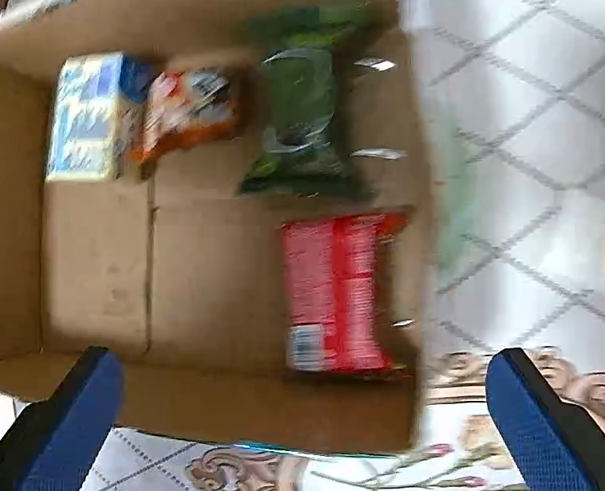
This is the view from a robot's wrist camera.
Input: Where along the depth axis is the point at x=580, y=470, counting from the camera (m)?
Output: About 0.068 m from the camera.
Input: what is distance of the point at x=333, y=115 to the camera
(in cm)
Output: Roughly 28.8 cm.
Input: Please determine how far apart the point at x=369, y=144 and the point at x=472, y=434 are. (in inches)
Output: Somewhere around 8.3 in.
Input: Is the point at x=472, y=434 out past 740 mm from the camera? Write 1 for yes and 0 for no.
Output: 0
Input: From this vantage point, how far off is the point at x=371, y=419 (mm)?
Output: About 244 mm.
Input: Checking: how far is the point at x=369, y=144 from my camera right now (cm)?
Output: That's 31.6 cm.
